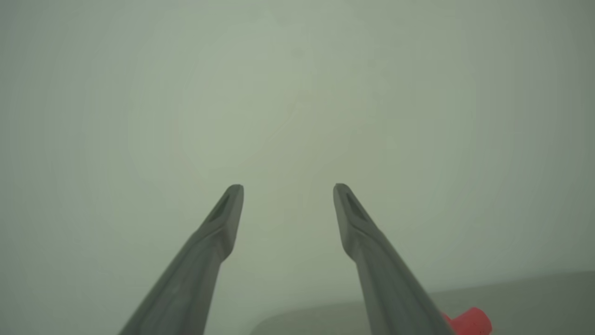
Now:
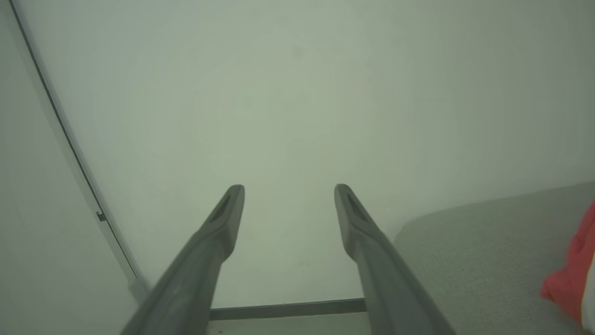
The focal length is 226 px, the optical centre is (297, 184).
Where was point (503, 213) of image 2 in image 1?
[352, 316]
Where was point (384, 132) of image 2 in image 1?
[268, 213]
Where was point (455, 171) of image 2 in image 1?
[326, 262]
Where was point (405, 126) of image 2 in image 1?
[288, 213]
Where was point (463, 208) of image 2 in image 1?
[325, 300]
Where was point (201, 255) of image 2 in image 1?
on the gripper
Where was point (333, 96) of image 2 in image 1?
[224, 168]
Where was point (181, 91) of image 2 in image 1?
[51, 115]
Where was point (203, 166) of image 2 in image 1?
[58, 204]
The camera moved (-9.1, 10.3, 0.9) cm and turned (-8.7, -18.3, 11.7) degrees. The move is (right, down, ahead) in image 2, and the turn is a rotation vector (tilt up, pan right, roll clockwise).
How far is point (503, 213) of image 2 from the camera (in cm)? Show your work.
Same point in image 1: (352, 316)
Lens distortion: too large to triangulate
Depth ≈ 40.6 cm
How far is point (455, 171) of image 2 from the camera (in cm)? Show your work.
Same point in image 1: (326, 262)
Lens distortion: small
Corrected for the turn = (326, 262) rotated by (8.7, 18.3, -11.7) degrees = (416, 216)
Parallax in y = 216 − 171 = 45 px
Pixels from centre = 216 − 184 = 32 px
Depth = (focal length × move down − pixels from centre × move ahead) / parallax = (226 × 10.3 − 32 × 0.9) / 45 = (2327.8 − 28.8) / 45 = 2299 / 45 = 51.1 cm
